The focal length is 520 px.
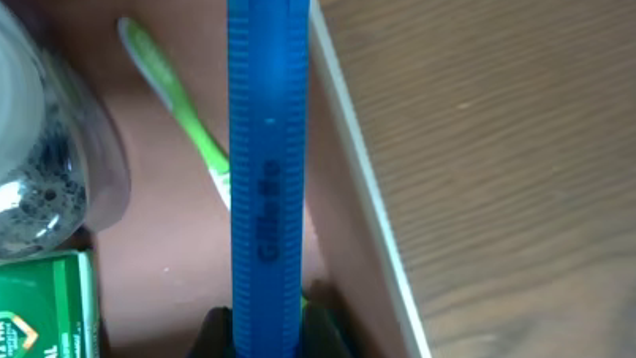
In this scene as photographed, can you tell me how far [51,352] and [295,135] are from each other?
0.564 feet

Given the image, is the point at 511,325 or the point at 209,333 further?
the point at 511,325

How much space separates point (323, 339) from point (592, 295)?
24.4 cm

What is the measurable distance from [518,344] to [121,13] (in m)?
0.248

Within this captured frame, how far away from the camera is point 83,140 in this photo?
139mm

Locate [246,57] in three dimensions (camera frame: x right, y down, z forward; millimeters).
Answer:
(-9, -14, 59)

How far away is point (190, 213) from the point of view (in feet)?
0.750

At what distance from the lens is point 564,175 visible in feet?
0.911

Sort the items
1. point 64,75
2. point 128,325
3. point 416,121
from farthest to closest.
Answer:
point 416,121, point 128,325, point 64,75

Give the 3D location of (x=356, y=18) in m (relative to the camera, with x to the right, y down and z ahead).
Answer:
(0.018, -0.079, 0.253)

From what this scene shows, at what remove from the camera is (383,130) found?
0.836 feet

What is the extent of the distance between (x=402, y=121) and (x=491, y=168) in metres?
0.051

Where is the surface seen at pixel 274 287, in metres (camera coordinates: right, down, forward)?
(-0.006, 0.014, 0.068)

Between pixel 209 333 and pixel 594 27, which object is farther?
pixel 594 27

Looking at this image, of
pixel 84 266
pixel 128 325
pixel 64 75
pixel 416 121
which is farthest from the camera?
pixel 416 121

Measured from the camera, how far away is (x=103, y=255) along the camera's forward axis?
0.718ft

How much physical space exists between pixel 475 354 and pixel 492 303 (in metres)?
0.026

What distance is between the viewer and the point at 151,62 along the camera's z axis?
0.226 m

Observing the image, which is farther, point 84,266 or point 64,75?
point 84,266

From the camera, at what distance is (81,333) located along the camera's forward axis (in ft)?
0.629

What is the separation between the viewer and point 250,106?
0.200ft

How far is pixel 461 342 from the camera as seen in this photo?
261 millimetres

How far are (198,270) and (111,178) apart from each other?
0.059 m
